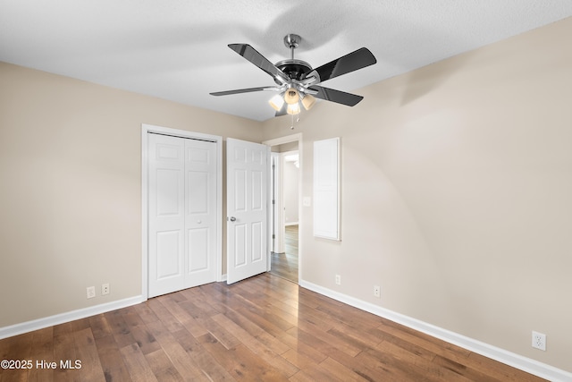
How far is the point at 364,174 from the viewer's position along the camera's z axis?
2.83m

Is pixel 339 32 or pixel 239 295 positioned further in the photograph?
pixel 239 295

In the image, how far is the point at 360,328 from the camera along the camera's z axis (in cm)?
243

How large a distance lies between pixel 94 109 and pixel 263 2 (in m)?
2.31

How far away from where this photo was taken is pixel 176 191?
333cm

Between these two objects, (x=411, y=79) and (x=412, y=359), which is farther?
(x=411, y=79)

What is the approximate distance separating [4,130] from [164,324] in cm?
236

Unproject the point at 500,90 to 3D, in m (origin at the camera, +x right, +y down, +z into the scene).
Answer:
(1.72, -0.80, 1.98)

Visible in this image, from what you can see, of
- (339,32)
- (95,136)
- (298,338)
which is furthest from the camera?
(95,136)

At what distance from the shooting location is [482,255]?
2.06 metres

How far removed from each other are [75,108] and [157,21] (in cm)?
162

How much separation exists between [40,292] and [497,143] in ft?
14.3

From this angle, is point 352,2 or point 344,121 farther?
point 344,121

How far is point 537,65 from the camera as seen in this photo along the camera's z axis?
72.0 inches

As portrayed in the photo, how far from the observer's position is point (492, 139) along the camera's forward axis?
79.3 inches

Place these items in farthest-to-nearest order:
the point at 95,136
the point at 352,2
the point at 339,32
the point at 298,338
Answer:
the point at 95,136 → the point at 298,338 → the point at 339,32 → the point at 352,2

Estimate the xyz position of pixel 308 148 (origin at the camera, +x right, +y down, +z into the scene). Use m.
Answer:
(0.32, -0.60, 3.45)

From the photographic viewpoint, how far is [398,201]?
2549mm

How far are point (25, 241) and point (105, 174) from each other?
0.91 m

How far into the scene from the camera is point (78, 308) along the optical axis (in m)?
2.62

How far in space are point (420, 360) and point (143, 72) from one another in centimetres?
362

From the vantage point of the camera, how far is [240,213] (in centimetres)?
374

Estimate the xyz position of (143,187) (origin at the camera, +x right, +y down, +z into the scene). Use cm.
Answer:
(-177, -4, 306)
